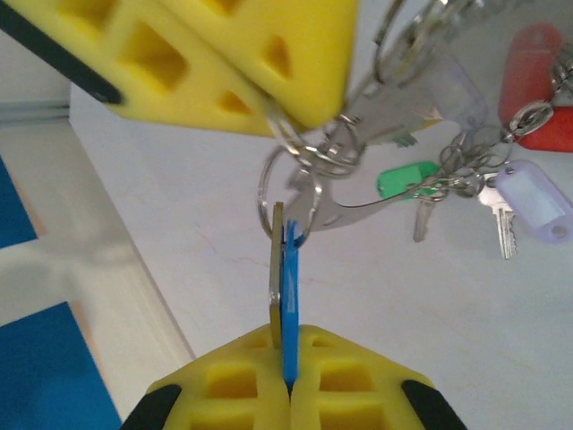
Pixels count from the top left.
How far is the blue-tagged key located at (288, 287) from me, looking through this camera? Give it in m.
Approximately 0.065 meters.
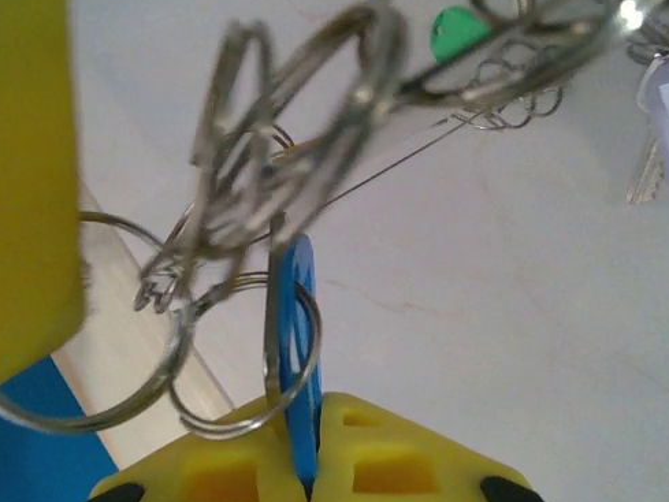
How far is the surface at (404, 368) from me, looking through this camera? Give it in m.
Approximately 0.340 meters.
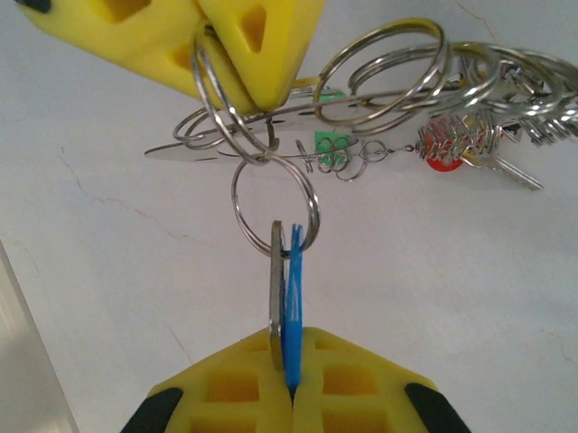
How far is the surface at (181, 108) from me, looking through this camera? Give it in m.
Approximately 0.296 meters.
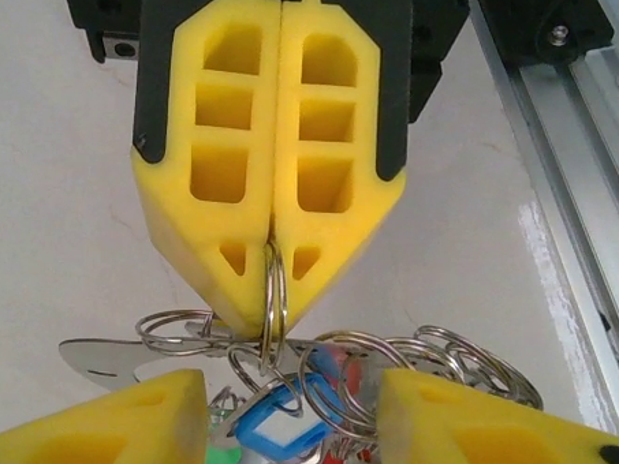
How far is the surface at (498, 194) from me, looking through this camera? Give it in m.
Approximately 0.317 meters.
